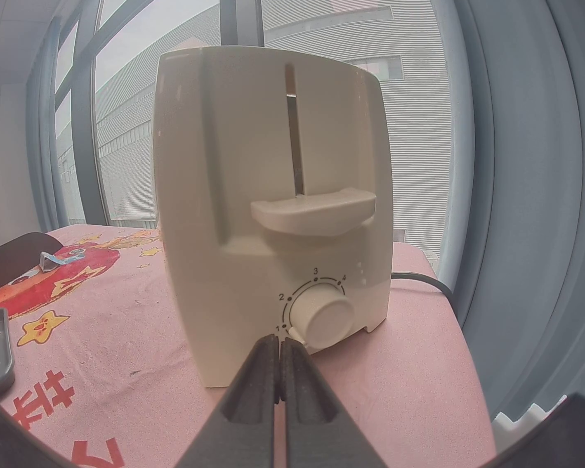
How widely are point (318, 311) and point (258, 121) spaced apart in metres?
0.081

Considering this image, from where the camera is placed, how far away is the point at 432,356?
108 millimetres

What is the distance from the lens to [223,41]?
50.9cm

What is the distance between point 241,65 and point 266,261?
0.080 metres

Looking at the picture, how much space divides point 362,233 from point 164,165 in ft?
0.317

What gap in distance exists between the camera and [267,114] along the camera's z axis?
76 mm

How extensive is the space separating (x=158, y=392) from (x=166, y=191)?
11.1 centimetres

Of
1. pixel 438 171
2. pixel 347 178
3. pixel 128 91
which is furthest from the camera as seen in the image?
pixel 128 91

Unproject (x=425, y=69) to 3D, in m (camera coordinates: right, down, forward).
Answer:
(0.368, -0.439, 0.438)

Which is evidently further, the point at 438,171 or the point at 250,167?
the point at 438,171

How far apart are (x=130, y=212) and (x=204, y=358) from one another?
1495 millimetres

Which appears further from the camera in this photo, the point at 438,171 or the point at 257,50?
the point at 438,171

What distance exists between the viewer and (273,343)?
0.091 metres

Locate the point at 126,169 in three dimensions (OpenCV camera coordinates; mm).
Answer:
(-1021, -401, 1072)

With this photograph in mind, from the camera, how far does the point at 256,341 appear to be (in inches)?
3.73

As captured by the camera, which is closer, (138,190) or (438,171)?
(438,171)

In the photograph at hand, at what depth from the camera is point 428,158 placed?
1.693 feet

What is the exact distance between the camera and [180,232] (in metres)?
0.075

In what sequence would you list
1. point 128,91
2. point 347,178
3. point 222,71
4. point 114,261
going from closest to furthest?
point 222,71 → point 347,178 → point 114,261 → point 128,91

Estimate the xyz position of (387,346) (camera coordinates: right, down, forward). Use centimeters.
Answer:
(6.1, 7.1, 12.2)

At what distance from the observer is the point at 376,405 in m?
0.085

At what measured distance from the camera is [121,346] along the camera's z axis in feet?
0.390
